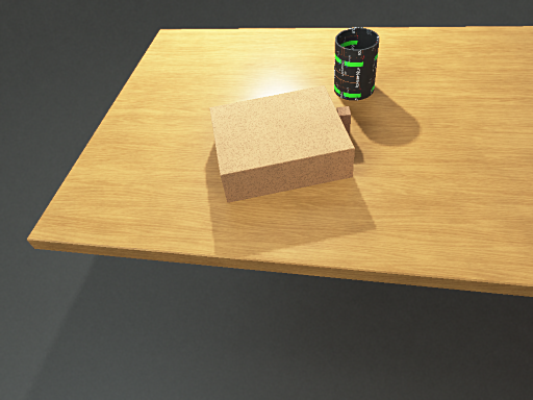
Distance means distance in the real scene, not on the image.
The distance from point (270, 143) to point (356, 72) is 24.4 cm.
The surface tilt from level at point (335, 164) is 90 deg.
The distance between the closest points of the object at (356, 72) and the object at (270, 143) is 6.0 cm.
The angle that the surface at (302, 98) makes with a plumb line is 90 deg.
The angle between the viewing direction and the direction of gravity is 41 deg.
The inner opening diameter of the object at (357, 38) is 7.5 cm.
